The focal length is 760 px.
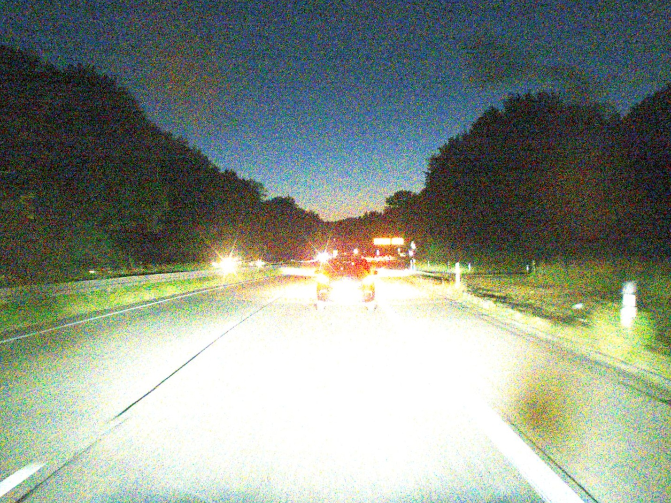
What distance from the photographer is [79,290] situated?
2034 cm

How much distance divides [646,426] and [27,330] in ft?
42.0

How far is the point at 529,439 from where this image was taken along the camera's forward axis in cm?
653

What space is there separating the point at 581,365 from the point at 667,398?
2.49m

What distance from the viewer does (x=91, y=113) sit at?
2830 inches

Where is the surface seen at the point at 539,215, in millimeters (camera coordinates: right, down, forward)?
(18986, -3170, 70251)

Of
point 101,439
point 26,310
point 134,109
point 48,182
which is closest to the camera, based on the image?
point 101,439

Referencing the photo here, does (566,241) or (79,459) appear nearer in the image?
(79,459)

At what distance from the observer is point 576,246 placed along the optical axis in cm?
6588

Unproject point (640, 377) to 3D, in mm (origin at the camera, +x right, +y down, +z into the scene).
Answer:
(4169, 1651, 10339)

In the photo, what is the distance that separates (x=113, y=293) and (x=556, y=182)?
173 ft

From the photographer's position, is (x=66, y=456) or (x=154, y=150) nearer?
(x=66, y=456)

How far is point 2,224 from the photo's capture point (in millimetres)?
53192

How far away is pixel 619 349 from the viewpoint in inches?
469

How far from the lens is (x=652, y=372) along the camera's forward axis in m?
10.3

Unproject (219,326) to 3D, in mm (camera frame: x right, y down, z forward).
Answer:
(-2597, 1594, 16941)

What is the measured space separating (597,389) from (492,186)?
71.4m

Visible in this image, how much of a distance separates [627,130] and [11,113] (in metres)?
58.7

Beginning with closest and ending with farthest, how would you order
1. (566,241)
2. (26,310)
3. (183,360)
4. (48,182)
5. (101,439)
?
(101,439)
(183,360)
(26,310)
(48,182)
(566,241)

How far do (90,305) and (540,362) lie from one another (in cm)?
1355

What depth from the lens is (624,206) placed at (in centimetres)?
6394

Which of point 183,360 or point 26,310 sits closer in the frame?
point 183,360

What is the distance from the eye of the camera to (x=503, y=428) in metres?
6.99
